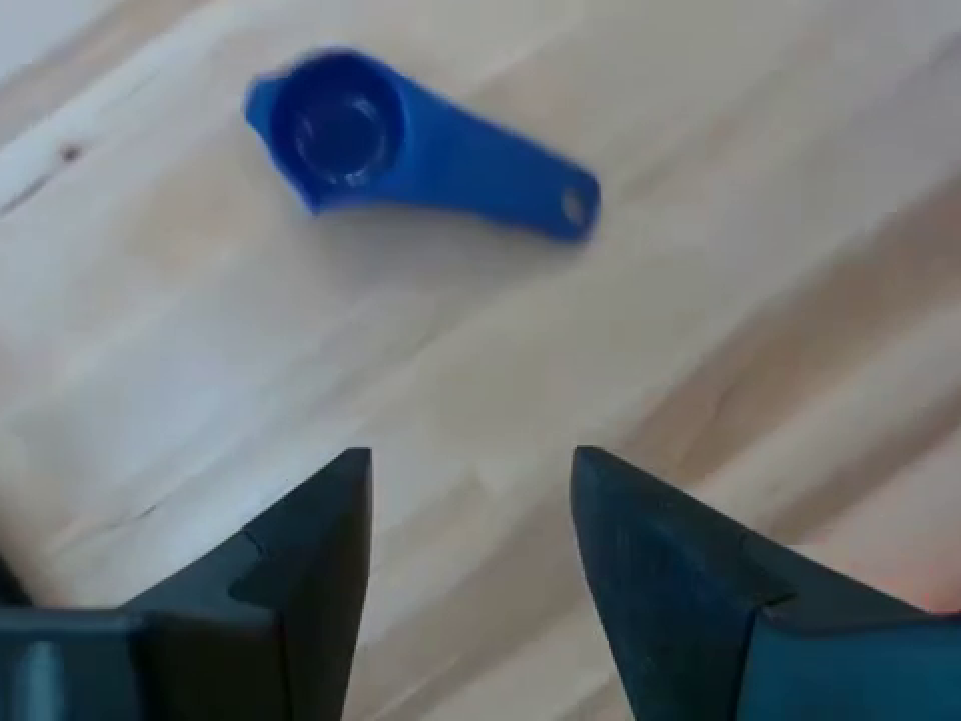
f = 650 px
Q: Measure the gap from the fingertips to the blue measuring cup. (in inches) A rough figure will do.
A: 6
